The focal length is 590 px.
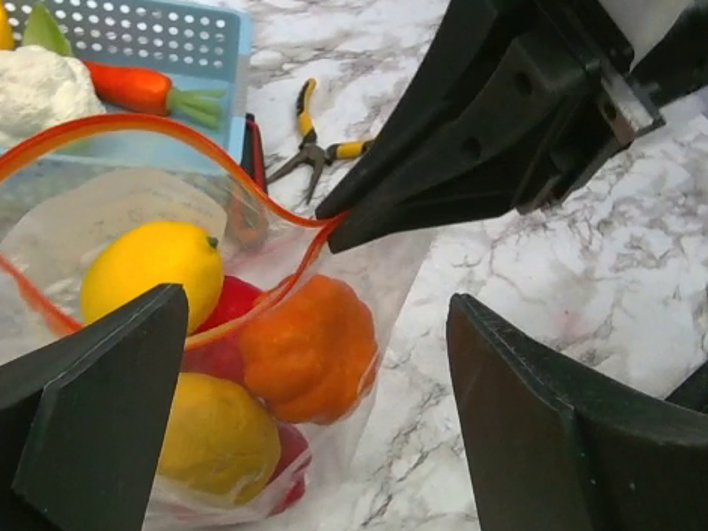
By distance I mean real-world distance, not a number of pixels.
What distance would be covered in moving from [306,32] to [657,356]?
1.677ft

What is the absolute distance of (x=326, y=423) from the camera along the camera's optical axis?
323 millimetres

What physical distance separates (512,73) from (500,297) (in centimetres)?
39.1

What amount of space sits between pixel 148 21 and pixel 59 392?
1.835 ft

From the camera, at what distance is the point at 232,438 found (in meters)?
0.290

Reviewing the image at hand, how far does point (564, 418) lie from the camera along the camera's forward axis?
0.076 meters

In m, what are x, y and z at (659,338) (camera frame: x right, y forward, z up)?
(0.285, 0.561, -0.068)

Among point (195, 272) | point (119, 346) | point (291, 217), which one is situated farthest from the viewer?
point (195, 272)

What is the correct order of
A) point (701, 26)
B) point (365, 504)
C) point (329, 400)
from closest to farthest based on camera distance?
point (701, 26) < point (329, 400) < point (365, 504)

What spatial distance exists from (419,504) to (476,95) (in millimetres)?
323

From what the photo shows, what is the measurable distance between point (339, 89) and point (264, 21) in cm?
13.5

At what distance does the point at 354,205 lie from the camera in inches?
9.44

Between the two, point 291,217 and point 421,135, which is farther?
point 291,217

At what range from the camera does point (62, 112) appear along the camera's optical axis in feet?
1.510

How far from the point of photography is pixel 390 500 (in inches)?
16.80

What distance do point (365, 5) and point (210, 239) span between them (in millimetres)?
565

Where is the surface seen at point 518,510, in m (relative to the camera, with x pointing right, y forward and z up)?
(0.026, 0.095, -0.038)

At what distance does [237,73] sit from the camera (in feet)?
1.655

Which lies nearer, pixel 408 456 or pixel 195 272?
pixel 195 272

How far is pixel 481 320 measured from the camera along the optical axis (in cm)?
12.3

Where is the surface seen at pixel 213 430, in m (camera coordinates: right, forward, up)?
(-0.067, 0.283, -0.078)

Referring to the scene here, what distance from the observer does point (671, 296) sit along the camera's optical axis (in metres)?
0.593

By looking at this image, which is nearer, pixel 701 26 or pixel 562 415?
pixel 562 415
